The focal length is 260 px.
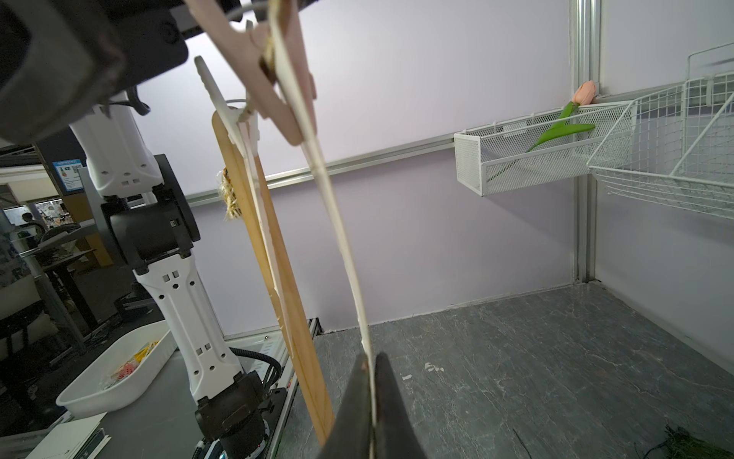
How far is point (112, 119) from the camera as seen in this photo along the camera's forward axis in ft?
0.91

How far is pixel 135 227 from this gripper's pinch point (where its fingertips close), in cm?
36.5

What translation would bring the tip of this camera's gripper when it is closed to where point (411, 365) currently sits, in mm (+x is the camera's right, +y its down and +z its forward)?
(85, 216, 422)

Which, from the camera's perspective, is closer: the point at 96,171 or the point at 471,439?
the point at 96,171

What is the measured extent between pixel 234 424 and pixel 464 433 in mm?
342

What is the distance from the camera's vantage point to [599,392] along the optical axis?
15.45 inches

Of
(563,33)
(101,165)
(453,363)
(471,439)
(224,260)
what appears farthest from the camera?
(224,260)

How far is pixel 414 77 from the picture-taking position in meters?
0.57

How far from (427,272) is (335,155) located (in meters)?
0.36

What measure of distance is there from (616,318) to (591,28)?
0.54 meters

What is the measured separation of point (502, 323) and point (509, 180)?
297 millimetres

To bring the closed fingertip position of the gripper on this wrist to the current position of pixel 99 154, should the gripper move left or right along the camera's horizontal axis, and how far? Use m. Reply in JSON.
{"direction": "left", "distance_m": 0.292}

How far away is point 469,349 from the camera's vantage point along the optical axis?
52.1cm

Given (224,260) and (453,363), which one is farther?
(224,260)

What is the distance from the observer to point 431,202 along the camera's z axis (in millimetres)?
629

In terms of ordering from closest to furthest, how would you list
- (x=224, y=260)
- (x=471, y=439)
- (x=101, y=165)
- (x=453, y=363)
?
(x=101, y=165) < (x=471, y=439) < (x=453, y=363) < (x=224, y=260)

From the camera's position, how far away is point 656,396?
369mm

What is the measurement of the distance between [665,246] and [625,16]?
0.39m

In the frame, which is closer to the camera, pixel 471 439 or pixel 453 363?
pixel 471 439

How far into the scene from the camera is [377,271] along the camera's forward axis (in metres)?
0.68

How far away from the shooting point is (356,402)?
0.07 m

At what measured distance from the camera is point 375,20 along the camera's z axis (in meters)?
0.55

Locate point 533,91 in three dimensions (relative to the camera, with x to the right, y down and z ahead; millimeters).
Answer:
(365, -270, 569)

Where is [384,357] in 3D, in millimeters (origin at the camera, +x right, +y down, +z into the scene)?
(5, 43, 89)

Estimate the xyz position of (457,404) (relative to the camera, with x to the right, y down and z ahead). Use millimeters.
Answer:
(147, 280, 425)

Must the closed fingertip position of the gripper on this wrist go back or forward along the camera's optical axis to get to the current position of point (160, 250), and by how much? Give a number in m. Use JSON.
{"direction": "forward", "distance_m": 0.236}

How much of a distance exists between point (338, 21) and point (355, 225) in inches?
16.42
